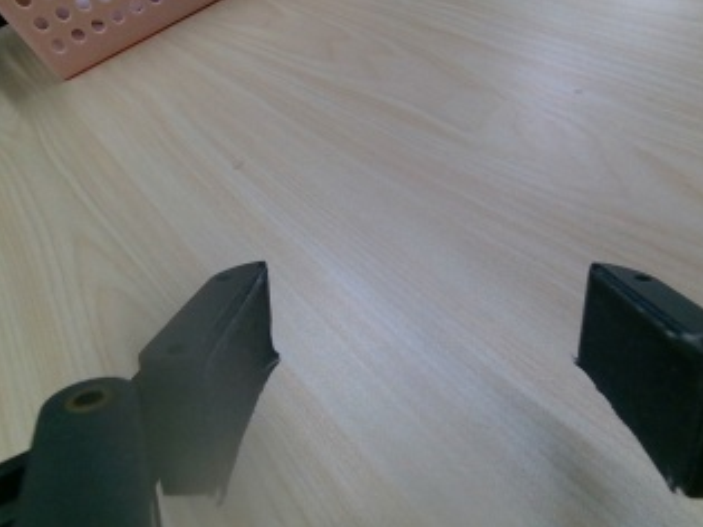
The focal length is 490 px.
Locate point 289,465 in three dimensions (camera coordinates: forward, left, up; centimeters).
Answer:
(14.3, 1.8, -5.9)

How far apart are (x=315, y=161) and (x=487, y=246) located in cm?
9.6

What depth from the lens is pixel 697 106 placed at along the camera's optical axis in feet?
0.614

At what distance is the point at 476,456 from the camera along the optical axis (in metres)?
0.130

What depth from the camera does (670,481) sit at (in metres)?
0.072

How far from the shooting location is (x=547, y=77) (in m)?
0.223

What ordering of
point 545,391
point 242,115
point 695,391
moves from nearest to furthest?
point 695,391 < point 545,391 < point 242,115

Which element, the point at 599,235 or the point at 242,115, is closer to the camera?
the point at 599,235

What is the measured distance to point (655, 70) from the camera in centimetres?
20.7

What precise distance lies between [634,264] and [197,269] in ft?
0.539

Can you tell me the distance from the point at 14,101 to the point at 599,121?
1.260ft

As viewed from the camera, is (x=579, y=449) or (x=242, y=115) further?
(x=242, y=115)

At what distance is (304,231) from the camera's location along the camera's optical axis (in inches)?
7.95

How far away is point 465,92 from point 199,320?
0.645 ft

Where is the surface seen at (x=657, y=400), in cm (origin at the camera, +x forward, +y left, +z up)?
(7.4, -4.9, -2.2)

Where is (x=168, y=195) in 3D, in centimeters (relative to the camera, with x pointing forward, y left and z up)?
(24.1, 8.8, 3.3)

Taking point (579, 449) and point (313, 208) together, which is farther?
point (313, 208)

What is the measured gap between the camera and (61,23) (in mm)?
336

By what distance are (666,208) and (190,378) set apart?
166 mm

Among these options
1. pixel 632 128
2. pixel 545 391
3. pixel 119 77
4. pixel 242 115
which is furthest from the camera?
pixel 119 77

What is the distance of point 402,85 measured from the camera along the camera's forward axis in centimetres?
24.9

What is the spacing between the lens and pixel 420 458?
0.134 meters

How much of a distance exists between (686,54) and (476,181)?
0.119 meters
